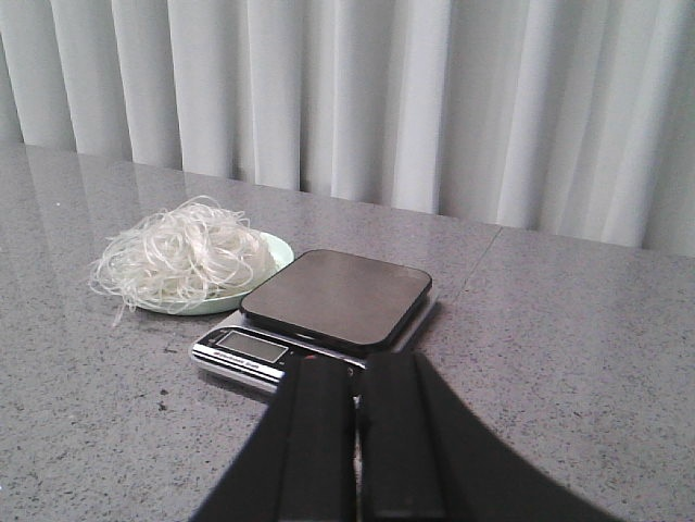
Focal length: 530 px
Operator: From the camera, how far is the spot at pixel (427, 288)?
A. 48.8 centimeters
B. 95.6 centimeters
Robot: A
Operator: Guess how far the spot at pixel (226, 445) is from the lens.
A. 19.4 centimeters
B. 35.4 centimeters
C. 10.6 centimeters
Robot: B
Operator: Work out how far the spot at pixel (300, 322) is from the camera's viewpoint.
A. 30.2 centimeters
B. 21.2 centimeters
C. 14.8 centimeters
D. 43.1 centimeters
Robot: D
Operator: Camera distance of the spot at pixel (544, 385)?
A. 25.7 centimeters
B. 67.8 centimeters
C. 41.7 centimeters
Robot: C
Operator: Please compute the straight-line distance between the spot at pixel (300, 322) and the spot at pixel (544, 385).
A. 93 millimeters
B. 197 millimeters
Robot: B
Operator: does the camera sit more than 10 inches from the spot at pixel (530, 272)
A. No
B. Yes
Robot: B
